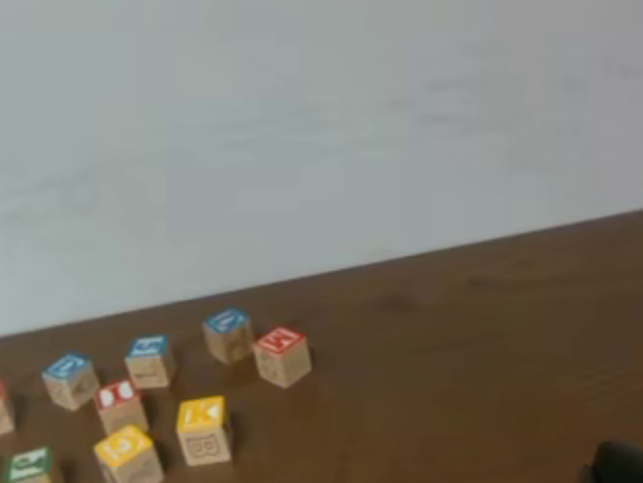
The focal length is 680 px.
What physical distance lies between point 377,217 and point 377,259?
0.04 m

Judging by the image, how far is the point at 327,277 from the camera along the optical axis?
64.3 cm

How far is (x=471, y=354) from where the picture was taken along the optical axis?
50.0cm

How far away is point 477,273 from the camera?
1.994 feet

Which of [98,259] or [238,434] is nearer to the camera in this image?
[238,434]

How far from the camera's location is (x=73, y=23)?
1.766 ft

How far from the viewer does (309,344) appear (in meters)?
0.54

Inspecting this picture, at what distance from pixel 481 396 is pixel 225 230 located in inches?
10.96

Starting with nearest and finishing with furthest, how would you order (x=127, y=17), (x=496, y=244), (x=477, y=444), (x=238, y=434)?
(x=477, y=444) → (x=238, y=434) → (x=127, y=17) → (x=496, y=244)

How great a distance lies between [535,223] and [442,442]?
11.86 inches

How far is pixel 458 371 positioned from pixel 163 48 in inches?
13.58

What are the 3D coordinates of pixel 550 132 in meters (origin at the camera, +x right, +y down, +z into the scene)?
(0.197, -0.095, 0.627)

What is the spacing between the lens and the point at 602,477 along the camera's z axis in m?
0.10

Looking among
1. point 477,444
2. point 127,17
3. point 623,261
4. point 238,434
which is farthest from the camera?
point 623,261

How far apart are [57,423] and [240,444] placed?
15.6 centimetres

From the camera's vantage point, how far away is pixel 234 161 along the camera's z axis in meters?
0.60

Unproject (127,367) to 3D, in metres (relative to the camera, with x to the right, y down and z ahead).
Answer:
(-0.151, 0.098, 0.508)

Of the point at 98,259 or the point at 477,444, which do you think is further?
the point at 98,259

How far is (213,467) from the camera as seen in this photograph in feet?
1.39

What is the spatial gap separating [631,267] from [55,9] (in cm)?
50.9

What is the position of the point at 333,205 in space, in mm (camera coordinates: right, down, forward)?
(9, -33, 627)

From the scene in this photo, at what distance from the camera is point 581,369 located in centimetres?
46.9

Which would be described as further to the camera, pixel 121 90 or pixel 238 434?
pixel 121 90
